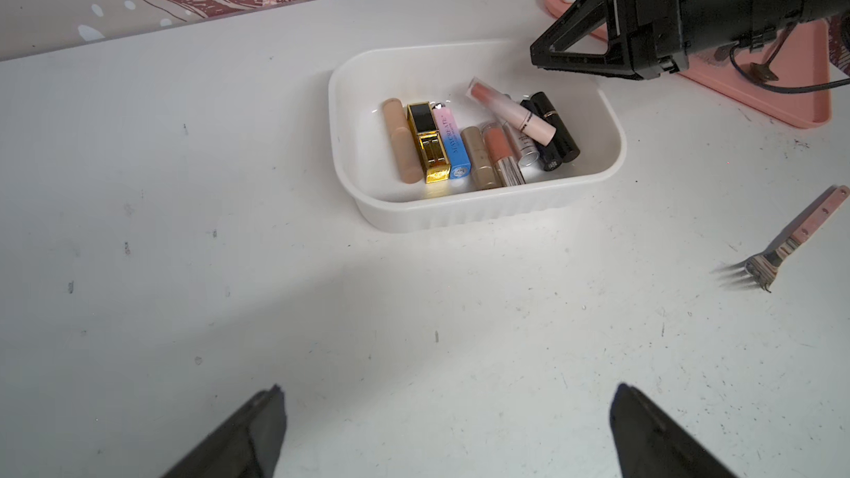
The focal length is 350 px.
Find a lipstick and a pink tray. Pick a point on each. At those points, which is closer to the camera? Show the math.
Lipstick: at (480, 91), depth ~ 34.3 cm
Pink tray: at (803, 59), depth ~ 49.5 cm
Depths: 34.3 < 49.5
Closer: lipstick
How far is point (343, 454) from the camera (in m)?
0.229
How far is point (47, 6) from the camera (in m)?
0.373
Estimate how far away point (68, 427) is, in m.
0.222
